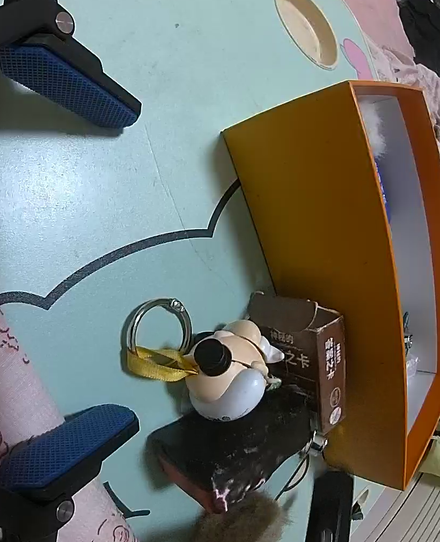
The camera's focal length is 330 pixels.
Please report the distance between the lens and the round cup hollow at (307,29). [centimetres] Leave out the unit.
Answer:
20.7
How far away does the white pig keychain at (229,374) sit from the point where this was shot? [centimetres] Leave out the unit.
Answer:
11.6
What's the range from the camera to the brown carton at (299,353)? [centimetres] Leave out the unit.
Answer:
13.6
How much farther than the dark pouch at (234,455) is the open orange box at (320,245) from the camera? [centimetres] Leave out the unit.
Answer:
2.4
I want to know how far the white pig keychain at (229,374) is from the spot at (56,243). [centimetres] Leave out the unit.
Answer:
7.7
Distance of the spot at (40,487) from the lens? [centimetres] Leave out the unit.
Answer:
5.7
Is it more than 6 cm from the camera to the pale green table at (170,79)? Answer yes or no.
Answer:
Yes
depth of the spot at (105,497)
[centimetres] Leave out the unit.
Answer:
10.0
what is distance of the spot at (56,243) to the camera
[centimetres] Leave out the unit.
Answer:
10.6
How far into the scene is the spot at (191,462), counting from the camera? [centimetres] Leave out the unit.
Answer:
10.9
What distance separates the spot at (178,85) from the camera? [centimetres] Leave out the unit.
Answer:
13.4
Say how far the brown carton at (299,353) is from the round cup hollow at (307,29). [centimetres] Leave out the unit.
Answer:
24.2
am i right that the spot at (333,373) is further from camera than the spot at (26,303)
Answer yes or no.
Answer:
Yes
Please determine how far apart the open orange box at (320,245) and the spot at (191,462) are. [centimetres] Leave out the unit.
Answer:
10.1
